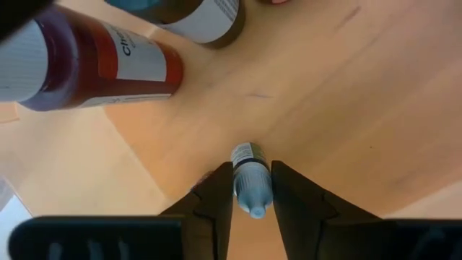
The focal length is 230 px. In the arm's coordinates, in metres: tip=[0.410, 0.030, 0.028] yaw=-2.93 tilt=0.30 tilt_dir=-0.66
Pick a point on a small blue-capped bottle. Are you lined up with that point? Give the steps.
Small blue-capped bottle: at (250, 188)
Where the gripper would land: (254, 172)
Offset right in the image: about 0.000 m
Offset up in the image: about -0.002 m
Image right, in the arm's axes = (cos(yaw), sin(yaw)) = (cos(-2.93), sin(-2.93)) = (-0.978, -0.210)
Image up, in the arm's axes = (-sin(yaw), cos(yaw)) = (0.210, -0.978)
Move = offset right * image right + offset up * image up = 0.000 * (-0.978, -0.210) + (-0.002) * (0.210, -0.978) = (0.000, 0.002) m
Target = tip + move = (0.410, 0.030) + (0.000, 0.002) = (0.410, 0.032) m
Length of the move = sqrt(0.000^2 + 0.002^2) = 0.002 m
Lined up (within 0.02 m)? 0.002 < 0.02, so yes
